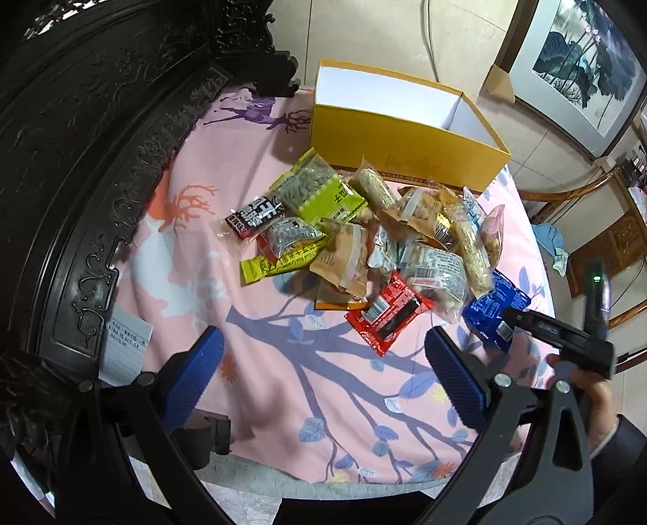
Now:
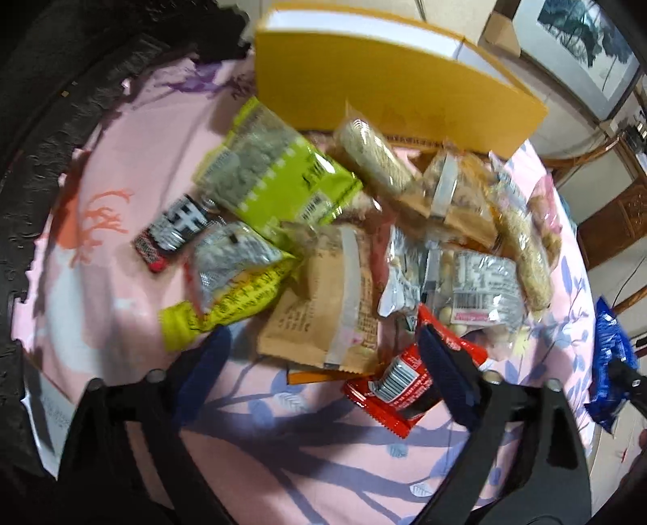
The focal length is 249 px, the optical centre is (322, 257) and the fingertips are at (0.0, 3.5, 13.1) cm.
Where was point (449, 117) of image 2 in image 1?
[432, 163]
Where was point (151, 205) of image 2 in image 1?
[232, 199]
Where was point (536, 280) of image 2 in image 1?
[475, 267]
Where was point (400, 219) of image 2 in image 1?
[386, 224]
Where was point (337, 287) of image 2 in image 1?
[348, 249]
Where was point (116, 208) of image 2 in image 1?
[204, 197]
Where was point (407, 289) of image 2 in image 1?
[386, 261]
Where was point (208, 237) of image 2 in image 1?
[279, 222]
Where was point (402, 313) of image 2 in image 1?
[382, 272]
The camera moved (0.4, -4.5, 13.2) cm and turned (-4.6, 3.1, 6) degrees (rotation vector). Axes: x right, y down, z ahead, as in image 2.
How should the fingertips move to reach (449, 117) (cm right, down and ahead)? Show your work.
Same point in image 1: (432, 163)
Lens distortion: too large to triangulate
Depth: about 20.0 cm
Right of the camera: about 12.9 cm
Down from the camera: about -14.2 cm
From the fingertips = (right, down, depth) - fingertips = (12.9, -14.2, 20.0) - (0.0, 3.5, 13.1) = (12.9, -17.7, 6.9) cm
Between the fingers? no
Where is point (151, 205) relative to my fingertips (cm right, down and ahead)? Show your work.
Same point in image 1: (232, 199)
Lens distortion: too large to triangulate
Depth: about 18.9 cm
Right of the camera: about -16.0 cm
Down from the camera: about -4.9 cm
From the fingertips = (right, down, depth) - fingertips = (-16.0, -4.9, 18.9) - (0.0, 3.5, 13.1) = (-16.0, -8.4, 5.8) cm
Between the fingers? no
